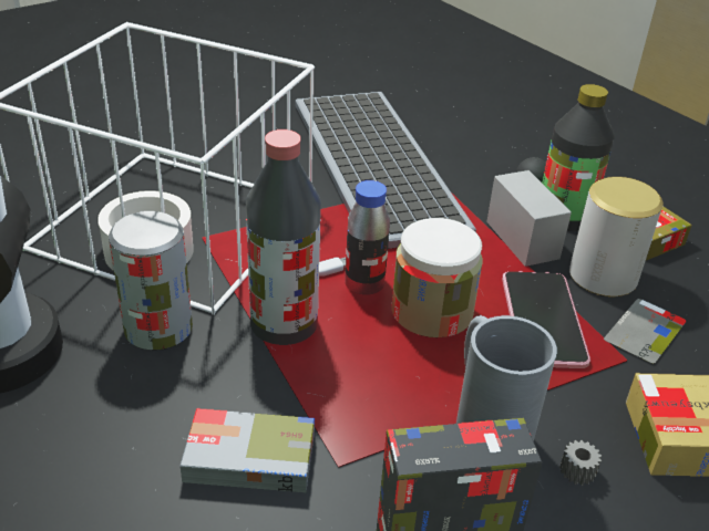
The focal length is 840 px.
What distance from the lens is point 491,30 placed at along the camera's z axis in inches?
58.37

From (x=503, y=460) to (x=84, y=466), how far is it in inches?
14.34

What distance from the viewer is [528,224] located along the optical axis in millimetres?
912

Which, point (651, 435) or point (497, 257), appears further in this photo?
point (497, 257)

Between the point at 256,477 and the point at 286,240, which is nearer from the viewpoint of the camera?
the point at 256,477

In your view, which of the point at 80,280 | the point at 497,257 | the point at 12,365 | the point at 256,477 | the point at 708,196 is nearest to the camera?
the point at 256,477

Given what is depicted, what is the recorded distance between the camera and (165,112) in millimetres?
1188

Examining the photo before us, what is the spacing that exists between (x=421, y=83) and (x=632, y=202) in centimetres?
53.0

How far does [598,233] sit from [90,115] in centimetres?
71.2

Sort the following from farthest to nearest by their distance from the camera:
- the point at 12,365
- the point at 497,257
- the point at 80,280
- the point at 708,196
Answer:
1. the point at 708,196
2. the point at 497,257
3. the point at 80,280
4. the point at 12,365

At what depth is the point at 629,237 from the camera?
851 millimetres

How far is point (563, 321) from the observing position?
85.4 centimetres

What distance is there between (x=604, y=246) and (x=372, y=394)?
292mm

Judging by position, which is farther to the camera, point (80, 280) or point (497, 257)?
point (497, 257)

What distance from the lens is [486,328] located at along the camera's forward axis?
0.691 metres

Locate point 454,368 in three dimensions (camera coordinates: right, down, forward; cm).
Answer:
(9.6, 9.9, 80.4)

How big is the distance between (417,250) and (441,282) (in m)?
0.038

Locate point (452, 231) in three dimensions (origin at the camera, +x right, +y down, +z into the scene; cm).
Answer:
(9.5, -3.3, 82.0)

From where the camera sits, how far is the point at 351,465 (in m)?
0.710

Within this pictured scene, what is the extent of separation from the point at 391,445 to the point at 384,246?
359 mm

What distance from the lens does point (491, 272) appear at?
36.45 inches

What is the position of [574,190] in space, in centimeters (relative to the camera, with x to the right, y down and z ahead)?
(25.2, -8.6, 96.5)

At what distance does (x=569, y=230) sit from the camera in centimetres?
99.9
